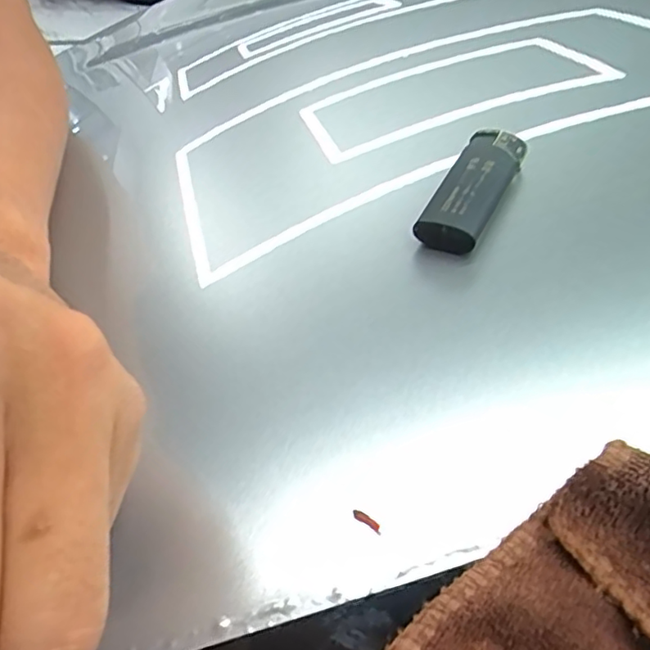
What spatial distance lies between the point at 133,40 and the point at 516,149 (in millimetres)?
1882

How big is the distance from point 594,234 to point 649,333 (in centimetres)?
13.2

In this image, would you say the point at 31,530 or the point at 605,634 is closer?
the point at 31,530

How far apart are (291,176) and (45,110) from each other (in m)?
1.378

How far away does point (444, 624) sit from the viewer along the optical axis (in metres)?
0.129

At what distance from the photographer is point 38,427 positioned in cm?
10.1

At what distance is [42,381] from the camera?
102 mm

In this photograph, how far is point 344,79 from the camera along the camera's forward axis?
118.1 cm

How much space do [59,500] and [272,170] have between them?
1.616 meters

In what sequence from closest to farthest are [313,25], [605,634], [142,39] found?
[605,634] < [313,25] < [142,39]

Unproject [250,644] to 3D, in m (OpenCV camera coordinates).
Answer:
(-0.017, 0.074, 0.136)

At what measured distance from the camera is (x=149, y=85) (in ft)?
6.487

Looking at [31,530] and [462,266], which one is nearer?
[31,530]

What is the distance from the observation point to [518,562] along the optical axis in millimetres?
136

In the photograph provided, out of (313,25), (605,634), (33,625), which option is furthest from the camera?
(313,25)

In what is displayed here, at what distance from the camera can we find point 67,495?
0.102 meters

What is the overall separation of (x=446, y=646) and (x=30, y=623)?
3.24 inches

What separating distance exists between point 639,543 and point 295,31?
153.5 centimetres

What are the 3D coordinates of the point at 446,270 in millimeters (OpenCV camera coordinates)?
(46, -21, 223)

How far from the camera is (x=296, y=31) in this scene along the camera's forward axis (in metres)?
1.446

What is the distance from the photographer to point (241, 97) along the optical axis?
162.8 cm

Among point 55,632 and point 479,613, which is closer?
point 55,632

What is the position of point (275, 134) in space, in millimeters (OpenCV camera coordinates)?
(-132, -506, 1567)
